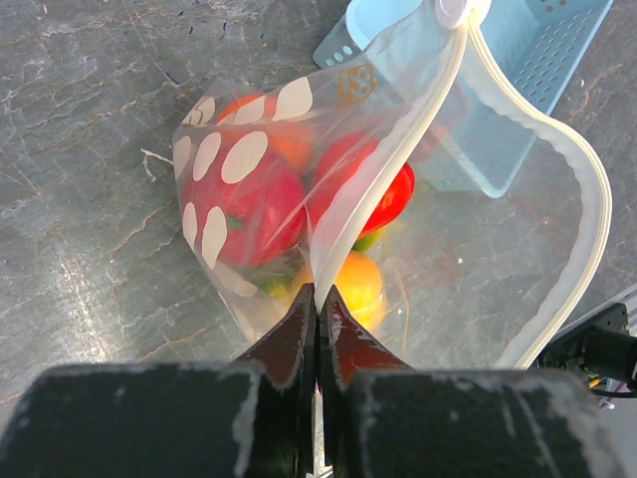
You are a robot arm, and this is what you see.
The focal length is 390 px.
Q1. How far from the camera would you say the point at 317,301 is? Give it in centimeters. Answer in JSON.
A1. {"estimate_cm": 12.2}

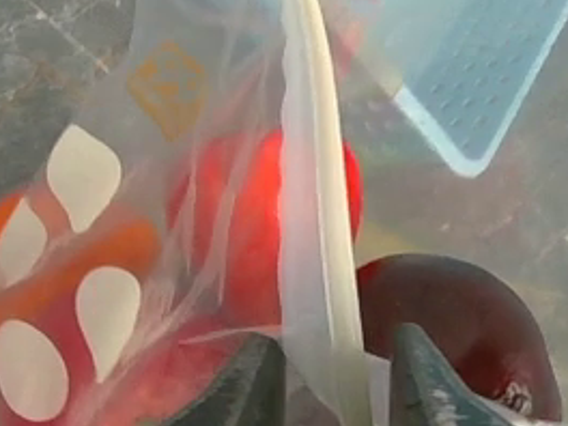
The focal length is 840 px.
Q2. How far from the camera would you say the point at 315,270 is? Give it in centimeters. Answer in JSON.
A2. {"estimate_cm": 14.2}

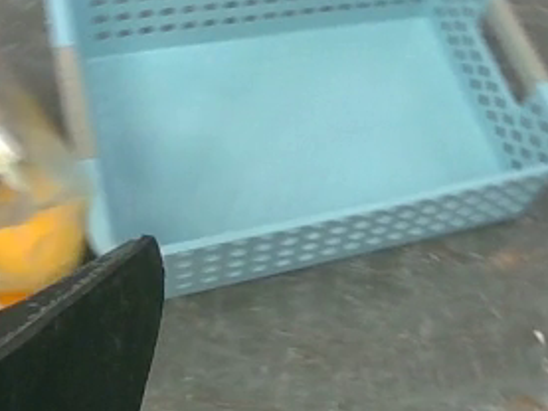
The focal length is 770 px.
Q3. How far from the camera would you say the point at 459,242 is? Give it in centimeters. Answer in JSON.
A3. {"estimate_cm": 51.6}

